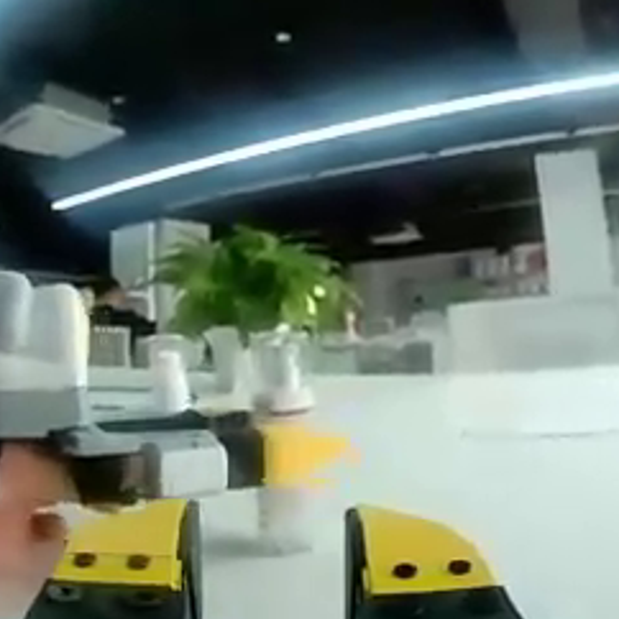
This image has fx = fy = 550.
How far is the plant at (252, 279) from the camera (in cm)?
102.9
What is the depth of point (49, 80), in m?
3.475
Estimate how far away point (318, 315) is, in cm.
100.1
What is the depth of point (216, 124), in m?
4.232
